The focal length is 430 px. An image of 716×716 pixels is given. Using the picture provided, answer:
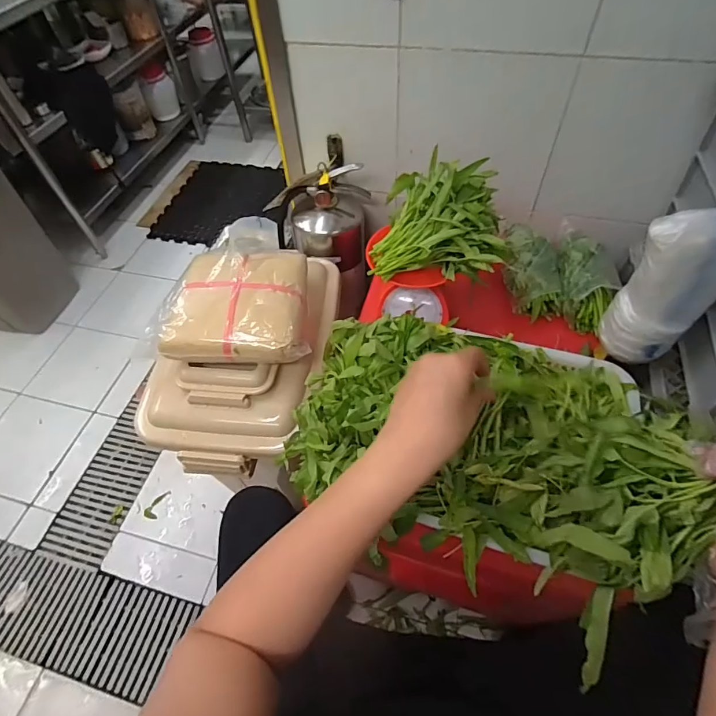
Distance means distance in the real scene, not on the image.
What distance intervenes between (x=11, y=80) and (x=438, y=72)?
181.7 cm

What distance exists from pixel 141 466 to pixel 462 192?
1224 mm

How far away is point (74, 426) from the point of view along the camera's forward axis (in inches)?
56.40

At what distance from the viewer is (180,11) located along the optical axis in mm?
2028

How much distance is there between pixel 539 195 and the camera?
0.935m

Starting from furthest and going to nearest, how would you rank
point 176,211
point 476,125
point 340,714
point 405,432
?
point 176,211, point 476,125, point 340,714, point 405,432

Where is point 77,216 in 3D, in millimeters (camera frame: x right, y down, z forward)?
(-1136, -576, 1685)

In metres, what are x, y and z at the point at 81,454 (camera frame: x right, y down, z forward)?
(-0.879, 0.303, 1.374)

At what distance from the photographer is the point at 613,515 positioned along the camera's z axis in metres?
0.417

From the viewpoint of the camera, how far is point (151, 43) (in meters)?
2.000

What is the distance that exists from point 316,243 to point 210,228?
1278 millimetres

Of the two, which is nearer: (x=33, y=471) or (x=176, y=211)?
(x=33, y=471)

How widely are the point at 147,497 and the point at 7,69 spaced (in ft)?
5.914

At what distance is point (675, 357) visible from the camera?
2.327 feet

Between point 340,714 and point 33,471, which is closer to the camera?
point 340,714

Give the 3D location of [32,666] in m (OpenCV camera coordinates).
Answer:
(-0.801, 0.753, 1.093)

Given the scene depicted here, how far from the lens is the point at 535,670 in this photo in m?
0.532

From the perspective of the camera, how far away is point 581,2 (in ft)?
2.090

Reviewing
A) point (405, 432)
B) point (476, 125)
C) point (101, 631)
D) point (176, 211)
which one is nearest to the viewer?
point (405, 432)

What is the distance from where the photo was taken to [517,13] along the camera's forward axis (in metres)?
0.670

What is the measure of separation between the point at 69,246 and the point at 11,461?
129.0 cm

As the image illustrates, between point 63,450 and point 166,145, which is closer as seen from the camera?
point 63,450

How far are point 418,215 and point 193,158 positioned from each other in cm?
230.0
